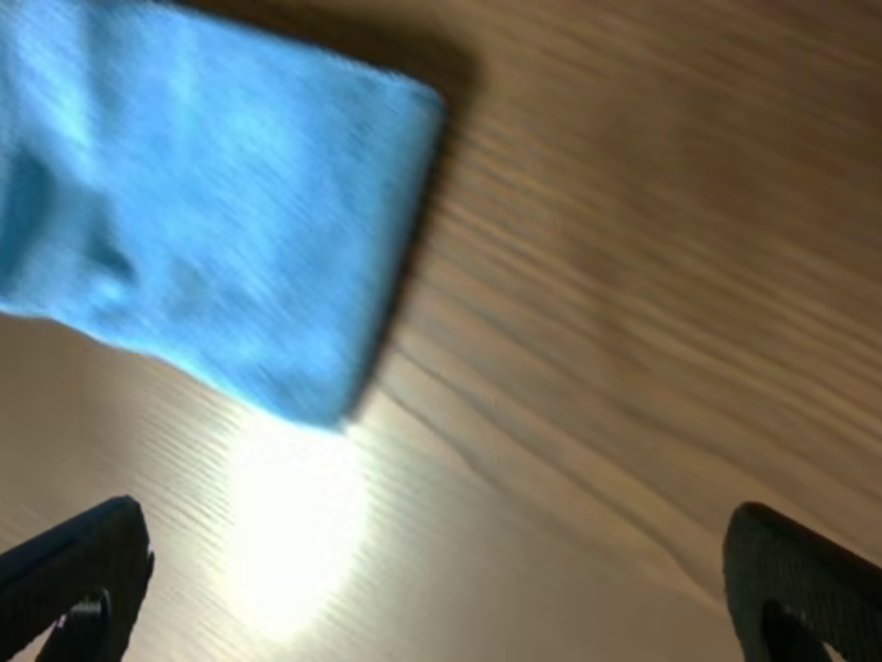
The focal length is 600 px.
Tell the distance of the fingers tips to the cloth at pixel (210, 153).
~0.168 m.
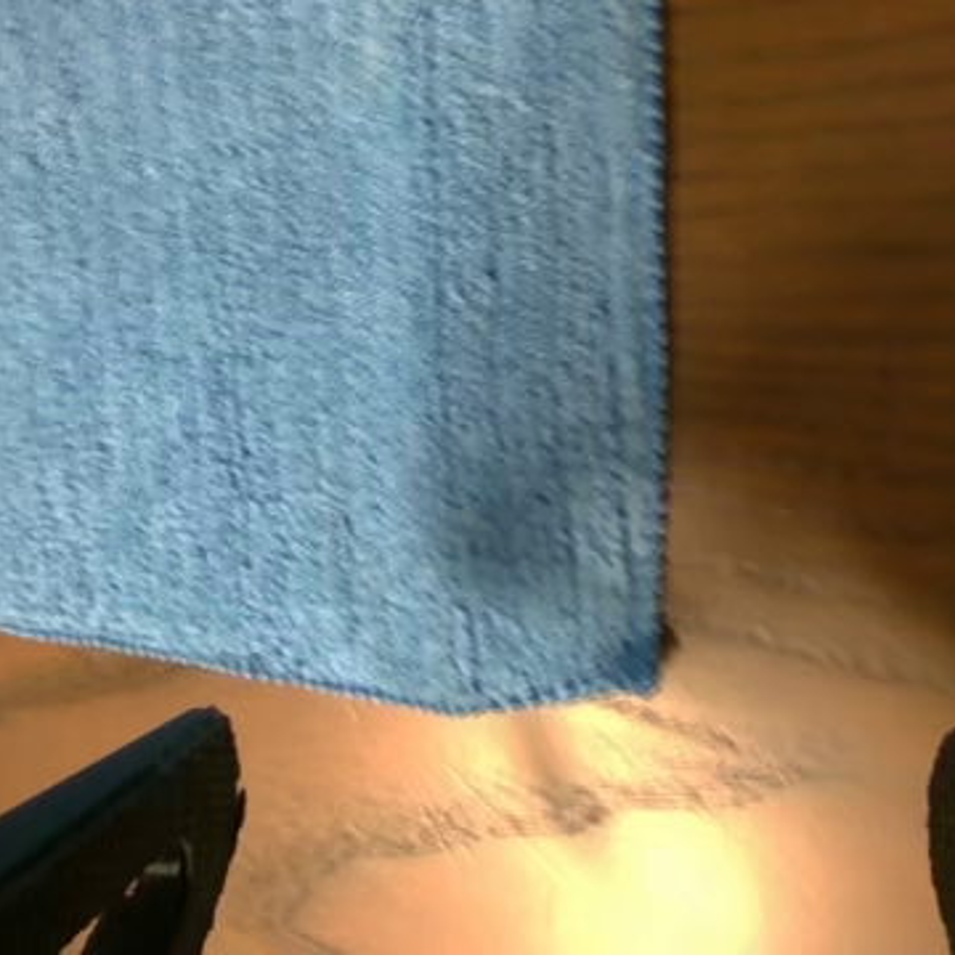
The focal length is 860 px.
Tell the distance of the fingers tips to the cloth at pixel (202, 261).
~0.106 m.
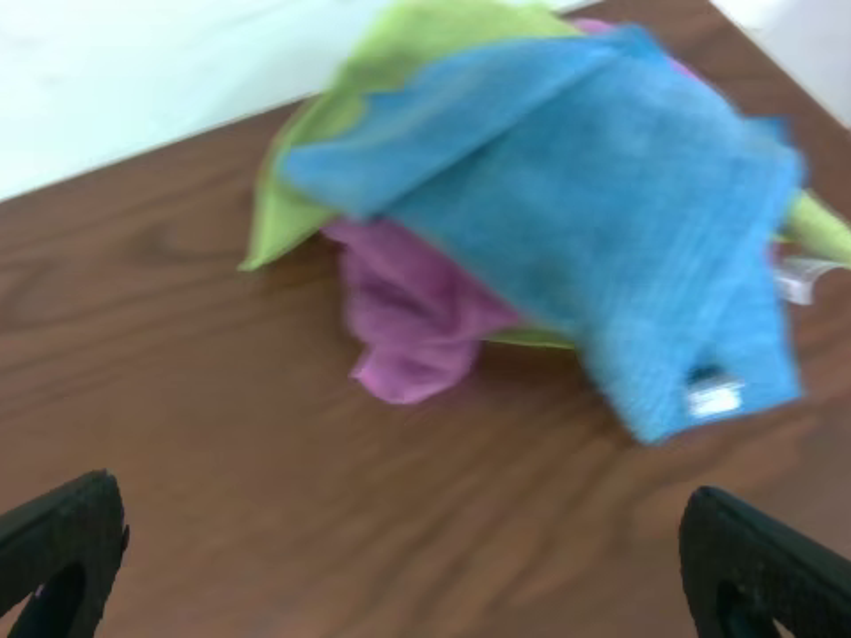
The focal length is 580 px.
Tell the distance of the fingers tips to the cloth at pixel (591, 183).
~0.211 m.
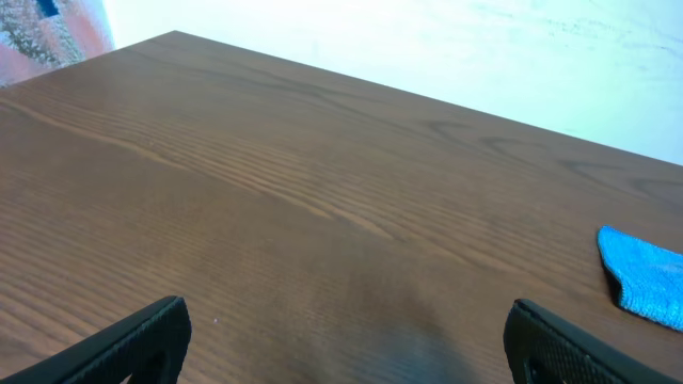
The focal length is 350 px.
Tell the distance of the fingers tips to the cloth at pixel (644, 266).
~0.381 m.
